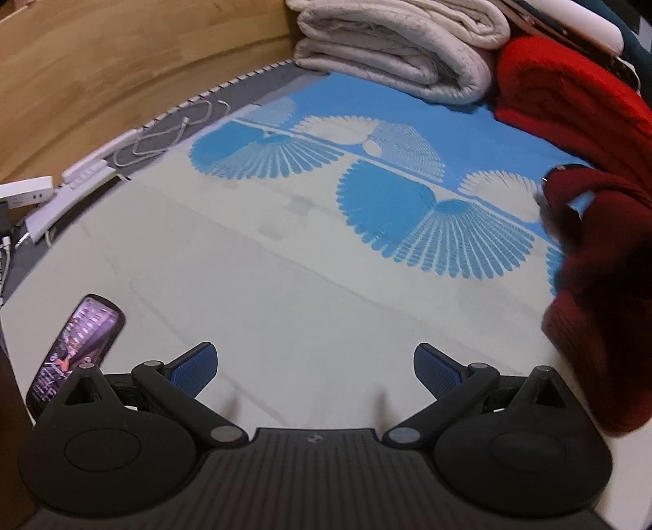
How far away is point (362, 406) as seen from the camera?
0.698 feet

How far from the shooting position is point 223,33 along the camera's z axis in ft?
1.770

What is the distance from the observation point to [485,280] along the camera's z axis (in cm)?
27.9

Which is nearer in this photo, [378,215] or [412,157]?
[378,215]

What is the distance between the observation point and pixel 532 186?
38.8 centimetres

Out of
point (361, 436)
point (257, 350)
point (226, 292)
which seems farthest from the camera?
point (226, 292)

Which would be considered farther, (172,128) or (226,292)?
(172,128)

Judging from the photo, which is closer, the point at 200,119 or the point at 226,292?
the point at 226,292

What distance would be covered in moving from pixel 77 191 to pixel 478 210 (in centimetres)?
62.0

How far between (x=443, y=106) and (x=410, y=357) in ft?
1.935

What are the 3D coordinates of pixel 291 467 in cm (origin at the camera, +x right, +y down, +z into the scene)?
(-0.5, 3.8, 5.1)

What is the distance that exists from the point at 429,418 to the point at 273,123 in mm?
535

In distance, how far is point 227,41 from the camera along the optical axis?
563mm

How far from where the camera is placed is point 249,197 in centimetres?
36.6

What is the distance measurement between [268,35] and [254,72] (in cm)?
12.3

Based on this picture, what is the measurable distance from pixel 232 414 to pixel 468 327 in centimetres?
21.5

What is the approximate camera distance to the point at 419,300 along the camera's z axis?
0.881 feet

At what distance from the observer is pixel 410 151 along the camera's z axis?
42.9 cm

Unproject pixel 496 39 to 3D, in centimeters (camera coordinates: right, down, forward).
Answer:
(40.1, -51.9, 43.6)

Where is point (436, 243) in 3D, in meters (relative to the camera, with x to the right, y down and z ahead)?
(0.129, -0.031, 0.311)

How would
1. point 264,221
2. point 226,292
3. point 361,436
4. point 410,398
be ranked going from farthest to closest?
point 264,221 → point 226,292 → point 410,398 → point 361,436

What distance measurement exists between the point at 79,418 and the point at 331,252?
10.69 inches

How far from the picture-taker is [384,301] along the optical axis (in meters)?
0.270
